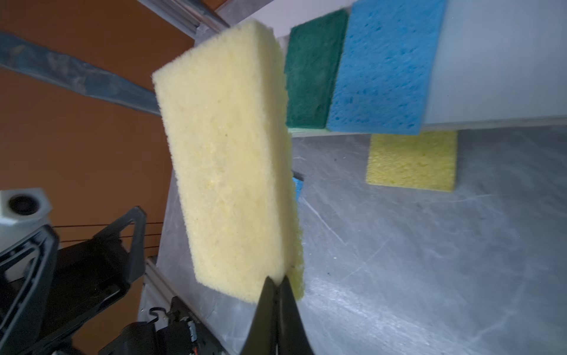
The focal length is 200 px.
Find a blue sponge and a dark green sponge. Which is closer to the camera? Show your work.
Blue sponge: pixel (392, 31), depth ≈ 17.0 cm
Dark green sponge: pixel (317, 37), depth ≈ 21.4 cm
Comparison: 17.0 < 21.4
Closer to the camera: blue sponge
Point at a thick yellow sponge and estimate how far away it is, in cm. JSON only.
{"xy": [221, 94], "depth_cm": 8.6}
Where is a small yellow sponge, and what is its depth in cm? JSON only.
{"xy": [414, 161], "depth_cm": 20.1}
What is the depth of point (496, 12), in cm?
14.1
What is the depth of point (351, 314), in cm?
23.4
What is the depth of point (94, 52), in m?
0.501
